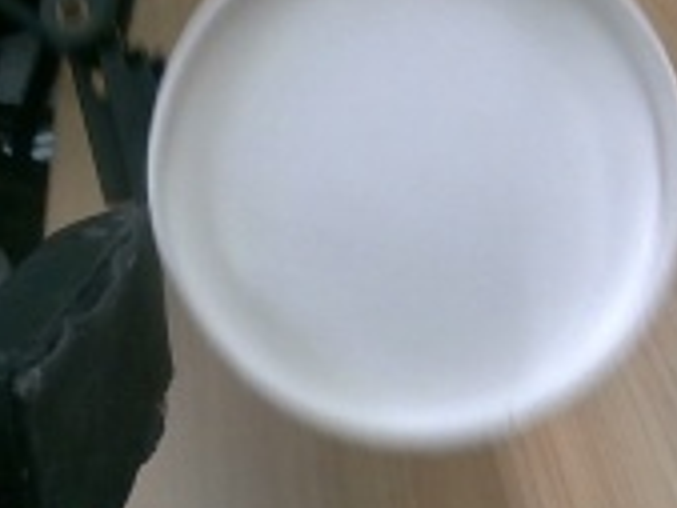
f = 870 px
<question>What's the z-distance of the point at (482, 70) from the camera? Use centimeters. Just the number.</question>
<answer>13.4</answer>
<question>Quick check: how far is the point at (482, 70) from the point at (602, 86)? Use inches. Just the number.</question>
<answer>0.8</answer>
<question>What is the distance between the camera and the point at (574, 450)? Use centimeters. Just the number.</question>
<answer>22.8</answer>
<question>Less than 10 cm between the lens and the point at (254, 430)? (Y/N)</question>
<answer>N.</answer>
